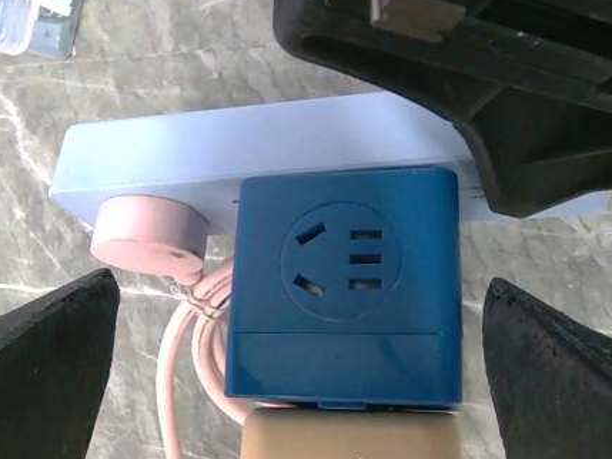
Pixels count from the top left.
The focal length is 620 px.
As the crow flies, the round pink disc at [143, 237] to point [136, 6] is 0.173 metres.
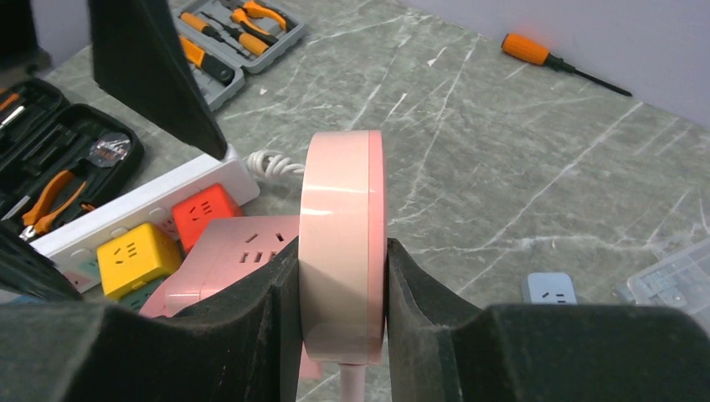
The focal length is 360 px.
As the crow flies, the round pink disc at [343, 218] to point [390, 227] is 0.317 metres.
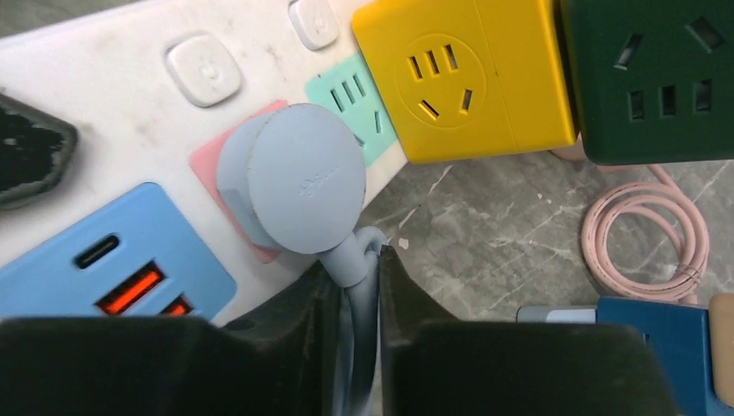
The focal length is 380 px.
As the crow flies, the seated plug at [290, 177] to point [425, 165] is 0.163 metres.
